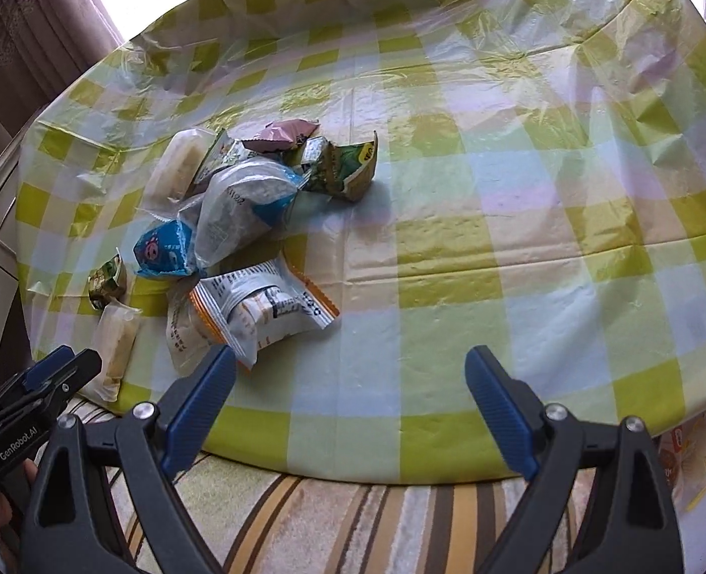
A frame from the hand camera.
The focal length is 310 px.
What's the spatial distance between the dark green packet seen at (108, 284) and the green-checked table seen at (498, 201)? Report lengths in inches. 12.4 in.
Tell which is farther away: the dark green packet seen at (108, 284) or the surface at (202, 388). The dark green packet seen at (108, 284).
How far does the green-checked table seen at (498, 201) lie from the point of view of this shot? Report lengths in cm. 17.4 cm.
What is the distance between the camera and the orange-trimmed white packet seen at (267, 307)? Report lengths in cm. 14.6 cm.
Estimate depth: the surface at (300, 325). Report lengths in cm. 16.5 cm.
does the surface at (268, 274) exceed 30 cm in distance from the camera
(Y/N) N.
